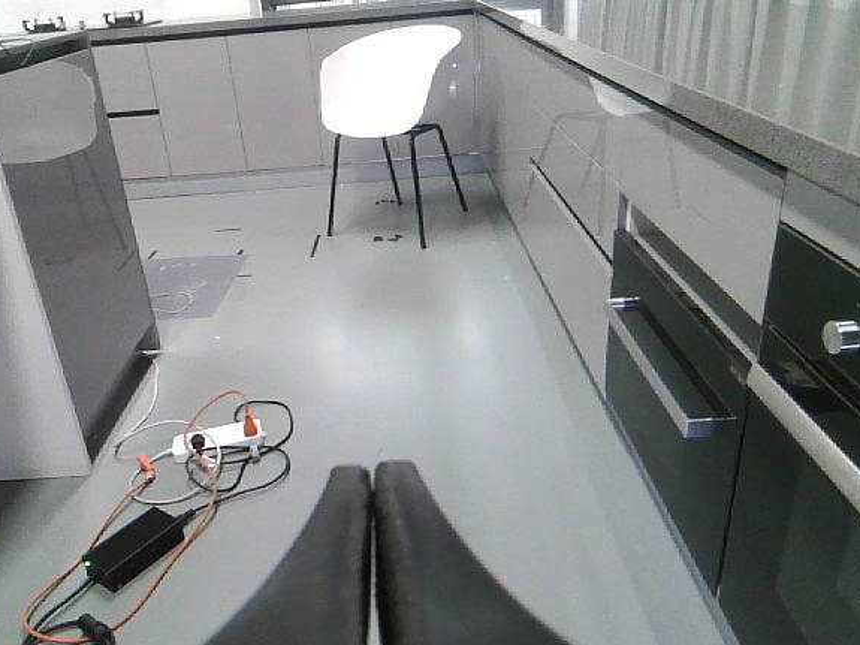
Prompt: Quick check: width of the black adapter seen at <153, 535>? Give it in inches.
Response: approx. 3.5in

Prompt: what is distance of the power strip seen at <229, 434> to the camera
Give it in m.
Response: approx. 1.767m

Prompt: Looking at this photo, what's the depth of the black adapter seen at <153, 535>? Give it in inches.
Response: approx. 56.5in

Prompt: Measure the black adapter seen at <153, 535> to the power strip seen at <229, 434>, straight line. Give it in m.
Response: approx. 0.372m

